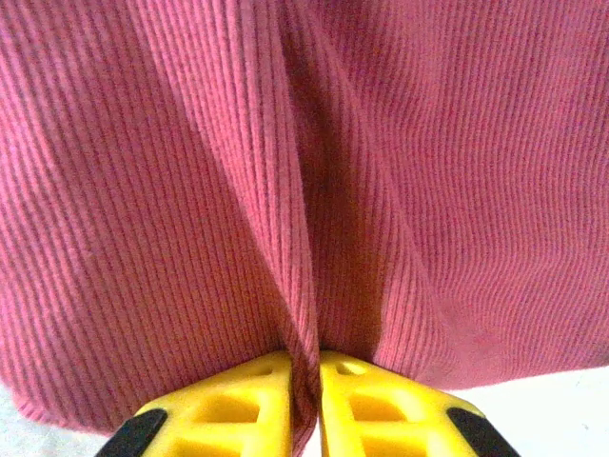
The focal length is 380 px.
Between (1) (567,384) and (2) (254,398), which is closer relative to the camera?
(2) (254,398)

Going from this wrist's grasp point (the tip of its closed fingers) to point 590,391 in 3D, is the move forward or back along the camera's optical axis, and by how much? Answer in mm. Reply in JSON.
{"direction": "forward", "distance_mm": 64}

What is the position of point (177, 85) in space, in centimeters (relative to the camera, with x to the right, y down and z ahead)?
(-2.0, -2.4, 6.1)

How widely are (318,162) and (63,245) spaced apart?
0.048 metres

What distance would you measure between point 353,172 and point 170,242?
37 mm

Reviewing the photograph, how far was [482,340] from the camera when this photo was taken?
4.33 inches

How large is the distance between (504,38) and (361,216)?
0.169ft

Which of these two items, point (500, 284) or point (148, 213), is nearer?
point (148, 213)

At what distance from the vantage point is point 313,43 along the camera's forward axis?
67mm

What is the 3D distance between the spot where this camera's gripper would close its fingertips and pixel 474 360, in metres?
0.053

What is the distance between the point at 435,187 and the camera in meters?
0.092

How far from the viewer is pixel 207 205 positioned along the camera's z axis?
0.068 meters

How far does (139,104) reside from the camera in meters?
0.061

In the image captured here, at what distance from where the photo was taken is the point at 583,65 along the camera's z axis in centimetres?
8.8

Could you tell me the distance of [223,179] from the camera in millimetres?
68

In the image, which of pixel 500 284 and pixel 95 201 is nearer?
pixel 95 201

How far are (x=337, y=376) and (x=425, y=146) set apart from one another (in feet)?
0.182

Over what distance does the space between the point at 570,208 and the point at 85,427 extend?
0.128 meters

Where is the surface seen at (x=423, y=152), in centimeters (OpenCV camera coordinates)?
(2.9, -1.8, 8.8)

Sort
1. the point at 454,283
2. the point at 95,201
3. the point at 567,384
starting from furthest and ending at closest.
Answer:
1. the point at 567,384
2. the point at 454,283
3. the point at 95,201

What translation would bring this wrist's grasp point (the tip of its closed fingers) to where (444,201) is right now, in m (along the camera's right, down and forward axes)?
(0.035, -0.042, 0.000)

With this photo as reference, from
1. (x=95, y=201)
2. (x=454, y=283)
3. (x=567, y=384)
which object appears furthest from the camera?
(x=567, y=384)

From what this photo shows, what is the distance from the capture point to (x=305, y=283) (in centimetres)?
7.3

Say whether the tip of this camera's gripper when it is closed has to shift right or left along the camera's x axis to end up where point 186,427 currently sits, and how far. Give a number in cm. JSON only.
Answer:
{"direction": "left", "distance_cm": 1.9}

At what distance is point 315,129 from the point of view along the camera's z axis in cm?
7.4

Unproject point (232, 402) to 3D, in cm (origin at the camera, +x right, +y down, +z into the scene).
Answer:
(-1.3, 3.3, 7.1)

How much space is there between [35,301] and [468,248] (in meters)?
0.096
